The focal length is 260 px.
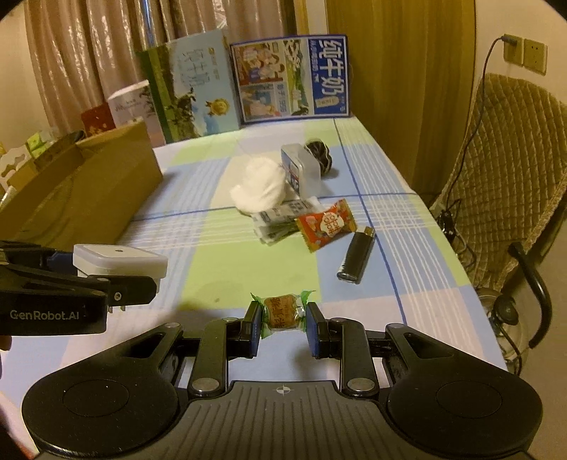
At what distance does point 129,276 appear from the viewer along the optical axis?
144mm

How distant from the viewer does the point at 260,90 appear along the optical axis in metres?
0.57

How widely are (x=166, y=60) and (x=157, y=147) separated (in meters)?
0.24

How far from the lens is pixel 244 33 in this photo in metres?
1.09

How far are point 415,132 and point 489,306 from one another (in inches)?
24.21

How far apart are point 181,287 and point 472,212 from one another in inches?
31.71

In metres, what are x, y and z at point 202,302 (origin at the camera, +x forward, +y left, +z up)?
(0.260, 0.083, -0.058)

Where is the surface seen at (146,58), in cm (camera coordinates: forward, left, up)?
(44.6, 31.9, 44.0)

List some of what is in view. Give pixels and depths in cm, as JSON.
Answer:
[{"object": "small green-wrapped candy", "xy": [282, 313], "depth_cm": 13.9}]

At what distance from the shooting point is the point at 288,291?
260 millimetres

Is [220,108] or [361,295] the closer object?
[361,295]

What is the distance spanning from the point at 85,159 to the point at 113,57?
4.134ft

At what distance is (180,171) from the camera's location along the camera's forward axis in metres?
0.49

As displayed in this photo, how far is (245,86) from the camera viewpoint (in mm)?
567

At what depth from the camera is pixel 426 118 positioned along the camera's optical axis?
2.279 ft

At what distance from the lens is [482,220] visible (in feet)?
2.02

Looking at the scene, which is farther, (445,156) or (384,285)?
(445,156)

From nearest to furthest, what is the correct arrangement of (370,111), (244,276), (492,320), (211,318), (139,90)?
1. (211,318)
2. (244,276)
3. (492,320)
4. (139,90)
5. (370,111)
